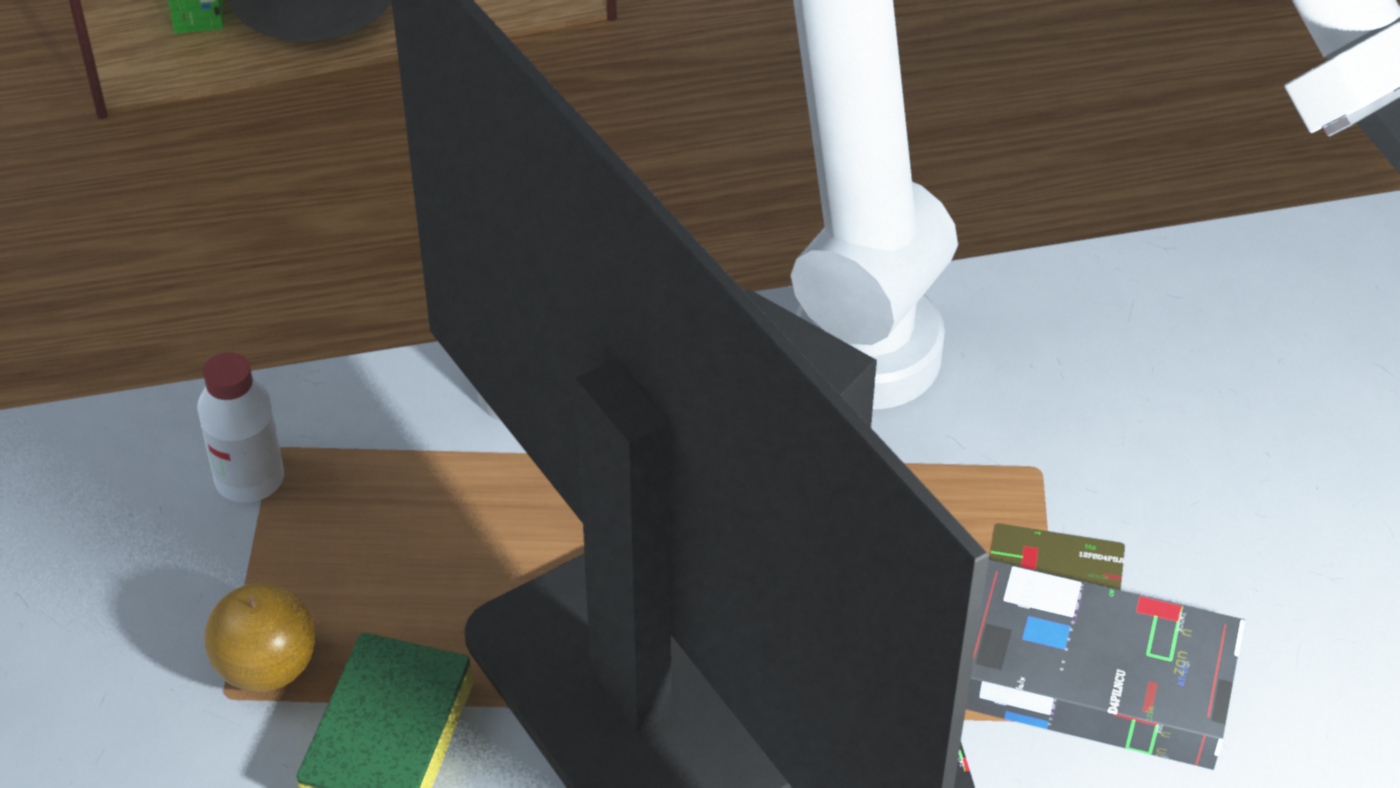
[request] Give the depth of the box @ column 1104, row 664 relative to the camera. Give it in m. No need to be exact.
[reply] 1.5 m.
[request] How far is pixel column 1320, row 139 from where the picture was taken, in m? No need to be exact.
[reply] 3.0 m.
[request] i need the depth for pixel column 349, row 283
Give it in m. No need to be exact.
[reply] 2.8 m.
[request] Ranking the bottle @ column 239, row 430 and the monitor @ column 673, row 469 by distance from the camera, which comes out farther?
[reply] The bottle.
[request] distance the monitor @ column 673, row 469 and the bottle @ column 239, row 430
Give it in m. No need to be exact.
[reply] 0.4 m.
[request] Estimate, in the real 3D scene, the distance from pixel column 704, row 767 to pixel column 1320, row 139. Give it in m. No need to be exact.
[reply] 1.8 m.
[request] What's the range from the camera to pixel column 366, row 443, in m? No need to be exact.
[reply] 1.6 m.
